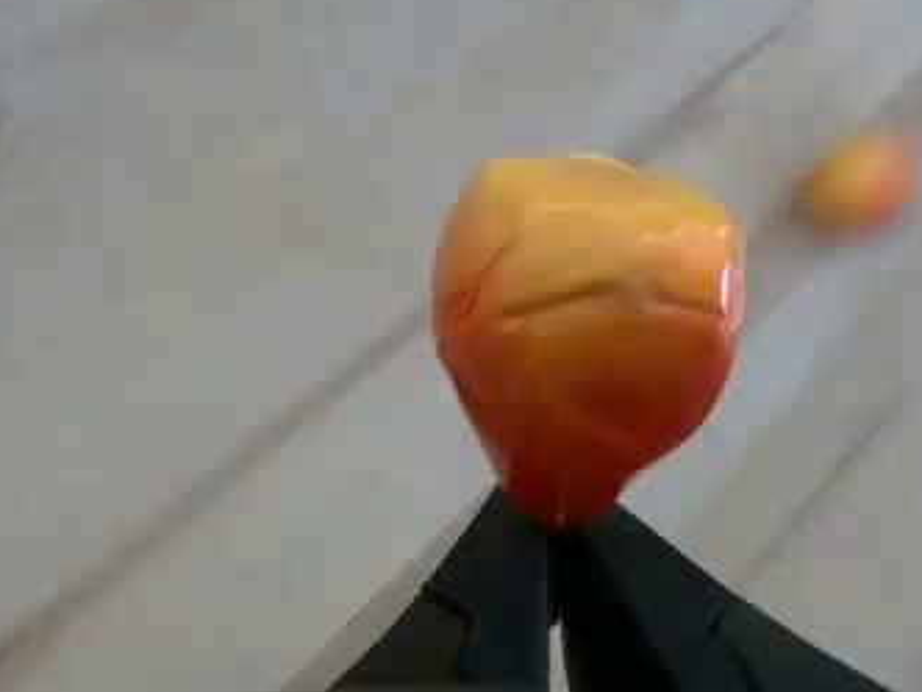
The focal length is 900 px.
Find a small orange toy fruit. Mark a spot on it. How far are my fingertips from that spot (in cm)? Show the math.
Where the fingertips would meet: pixel (548, 513), depth: about 11.0 cm
Small orange toy fruit: pixel (584, 323), depth: about 8.1 cm
Ahead = object depth - fingertip depth = 8.1 - 11.0 = -2.9 cm
Right of the fingertips: about 0.1 cm
Down from the fingertips: about -2.2 cm
Straight-line distance = sqrt(ahead^2 + right^2 + down^2) = sqrt((-2.9)^2 + 0.1^2 + (-2.2)^2) = 3.6 cm
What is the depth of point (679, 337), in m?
0.081
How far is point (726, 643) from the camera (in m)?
0.066
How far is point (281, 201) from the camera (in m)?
0.232
